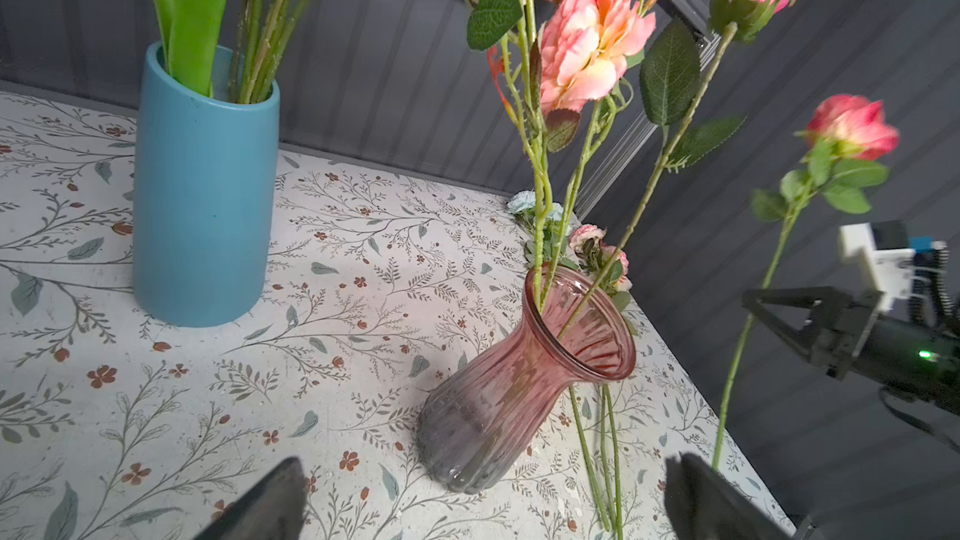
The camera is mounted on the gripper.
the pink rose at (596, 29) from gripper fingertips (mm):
216
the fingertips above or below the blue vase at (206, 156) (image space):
below
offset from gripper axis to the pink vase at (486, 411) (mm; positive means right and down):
[1, 151]
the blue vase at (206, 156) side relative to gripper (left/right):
left
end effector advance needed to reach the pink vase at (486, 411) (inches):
6.4
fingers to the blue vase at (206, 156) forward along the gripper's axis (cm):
18.4
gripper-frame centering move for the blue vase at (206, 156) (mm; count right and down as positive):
[-179, -39]
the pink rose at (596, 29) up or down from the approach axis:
up
